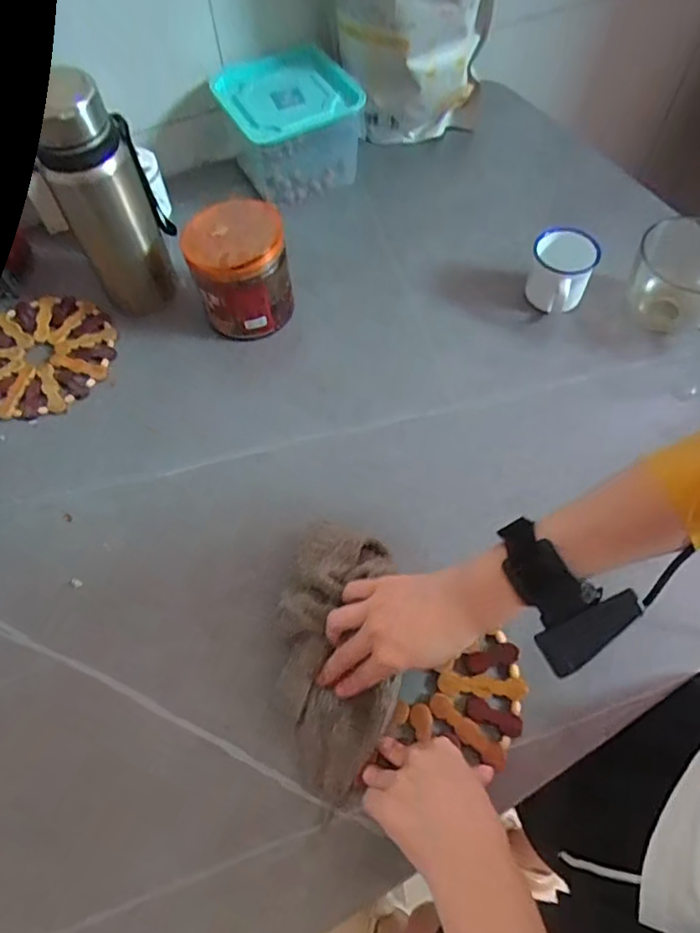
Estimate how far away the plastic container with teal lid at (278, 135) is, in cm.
68.9
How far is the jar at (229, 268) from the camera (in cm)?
58.8
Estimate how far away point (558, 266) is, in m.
0.56
